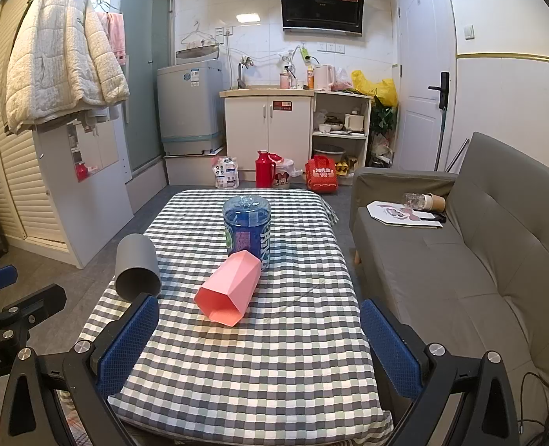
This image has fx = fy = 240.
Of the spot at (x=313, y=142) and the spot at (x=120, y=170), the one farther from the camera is the spot at (x=313, y=142).
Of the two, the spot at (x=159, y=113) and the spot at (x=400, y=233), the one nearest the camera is the spot at (x=400, y=233).
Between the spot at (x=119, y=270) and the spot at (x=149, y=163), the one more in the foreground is the spot at (x=119, y=270).
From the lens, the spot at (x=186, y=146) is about 1.89 metres away.
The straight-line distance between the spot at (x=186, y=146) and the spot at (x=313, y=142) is 1.10 metres.
